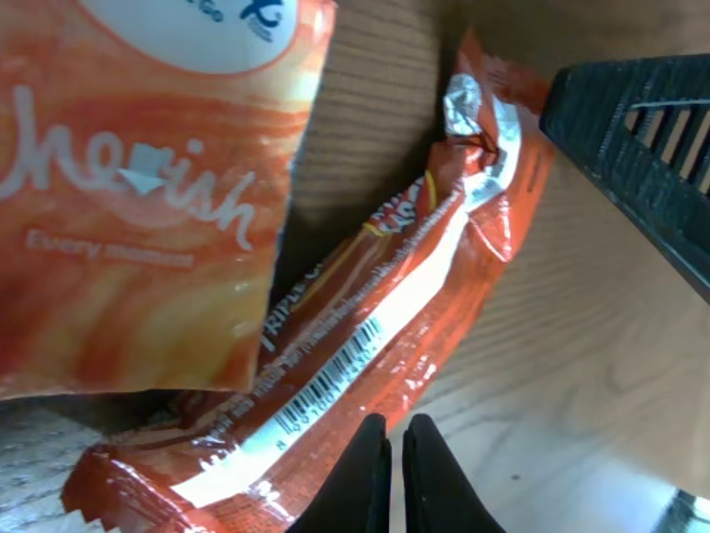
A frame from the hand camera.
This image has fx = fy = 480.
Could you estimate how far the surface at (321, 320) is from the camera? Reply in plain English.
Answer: The distance between the lens and the surface at (321, 320) is 11.0 cm.
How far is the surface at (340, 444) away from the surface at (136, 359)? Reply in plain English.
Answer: A string stretched from the surface at (340, 444) to the surface at (136, 359) would measure 5.3 cm.
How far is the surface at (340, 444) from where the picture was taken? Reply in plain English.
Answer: The z-distance from the camera to the surface at (340, 444) is 11.1 cm.
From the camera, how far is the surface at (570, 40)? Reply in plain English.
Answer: From the viewpoint of this photo, the surface at (570, 40) is 19.7 cm away.
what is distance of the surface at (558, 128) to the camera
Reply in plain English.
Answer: The surface at (558, 128) has a depth from the camera of 9.7 cm.
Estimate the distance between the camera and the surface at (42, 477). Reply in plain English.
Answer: The surface at (42, 477) is at a depth of 9.3 cm.
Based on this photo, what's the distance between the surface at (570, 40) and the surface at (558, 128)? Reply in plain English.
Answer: The distance separating the surface at (570, 40) and the surface at (558, 128) is roughly 13.1 cm.
